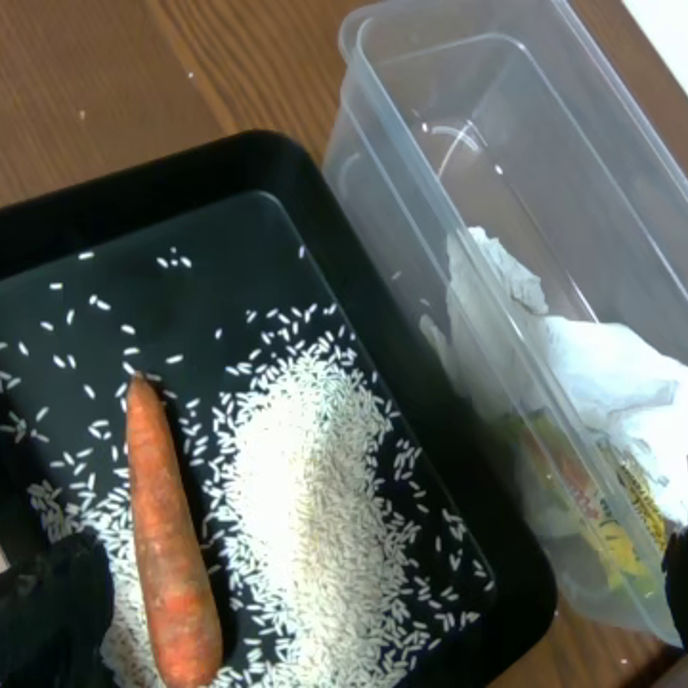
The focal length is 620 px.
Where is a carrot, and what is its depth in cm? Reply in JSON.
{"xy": [178, 601], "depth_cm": 24.0}
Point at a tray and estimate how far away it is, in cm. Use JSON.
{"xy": [157, 258], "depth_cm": 30.8}
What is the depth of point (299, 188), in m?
0.322
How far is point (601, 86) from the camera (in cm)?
31.8
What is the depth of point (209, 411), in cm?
29.3
